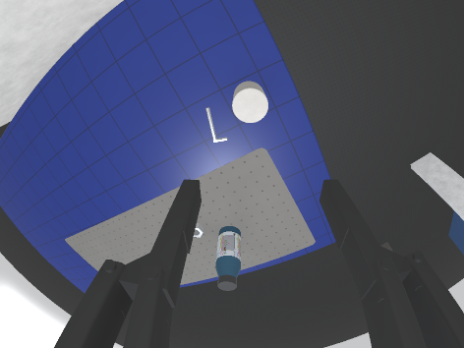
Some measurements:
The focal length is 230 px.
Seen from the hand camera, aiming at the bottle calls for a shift down.
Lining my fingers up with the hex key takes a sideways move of 5.4 cm left.
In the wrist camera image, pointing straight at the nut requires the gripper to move down.
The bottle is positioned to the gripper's left.
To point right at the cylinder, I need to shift 0.2 cm left and 0.5 cm up.
